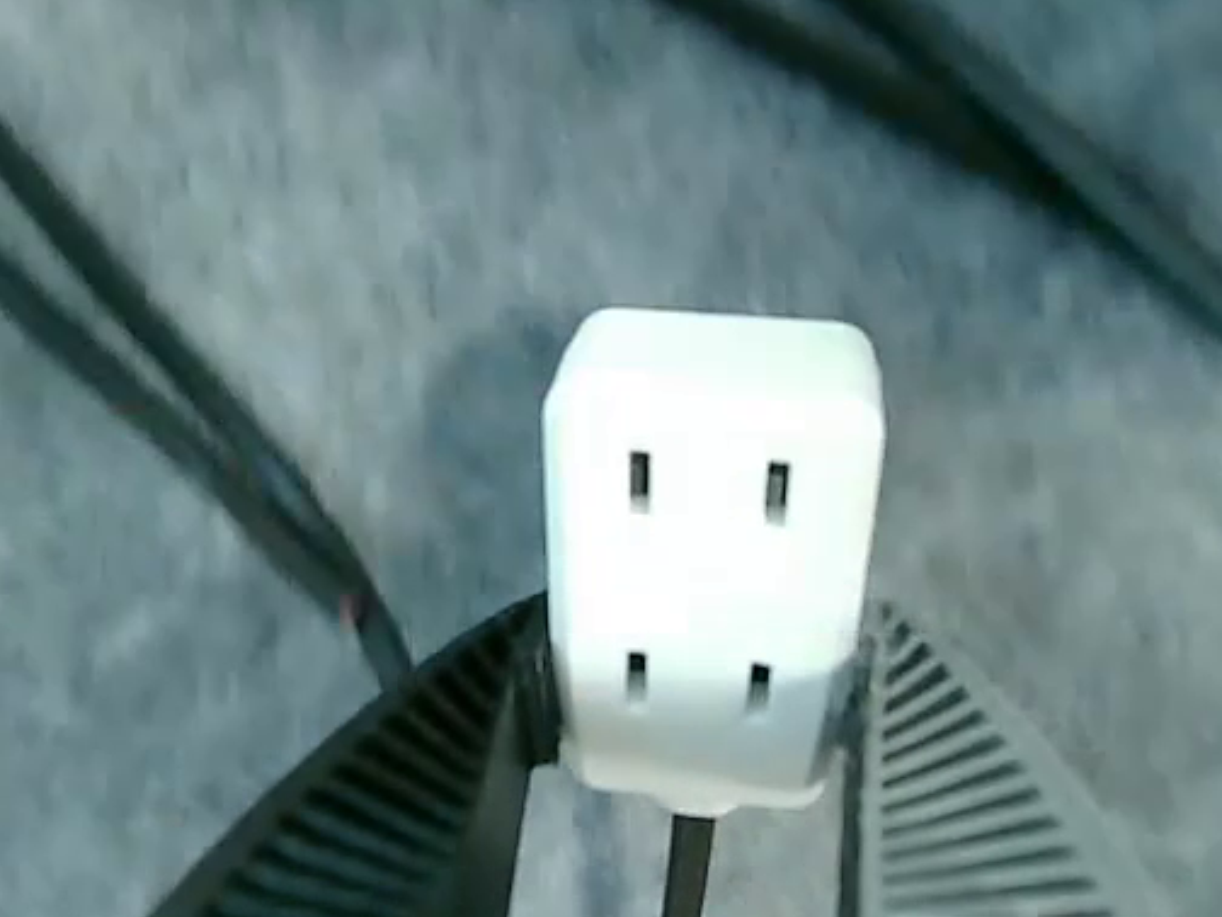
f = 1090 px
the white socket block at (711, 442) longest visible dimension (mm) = 58
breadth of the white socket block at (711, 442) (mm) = 33
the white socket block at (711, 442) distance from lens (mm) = 106
